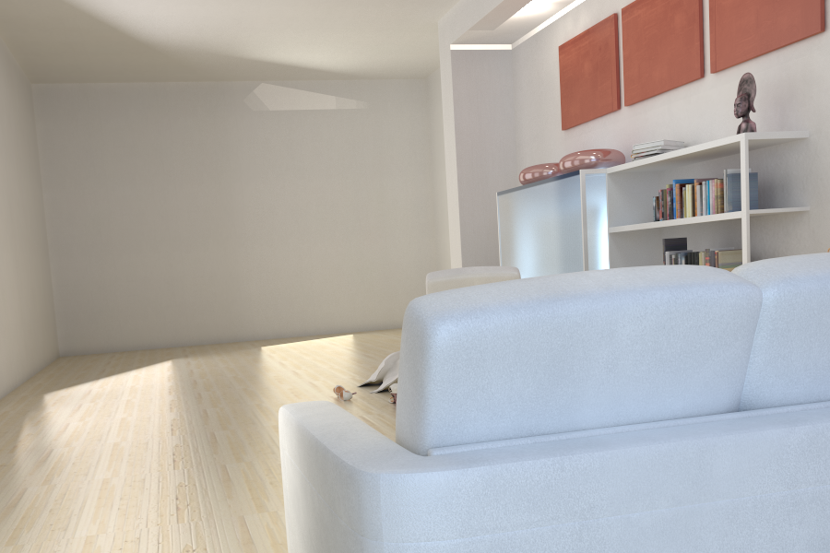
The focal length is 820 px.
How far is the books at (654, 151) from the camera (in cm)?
615.8
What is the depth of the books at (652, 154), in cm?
615.2
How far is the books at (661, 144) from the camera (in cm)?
615.5
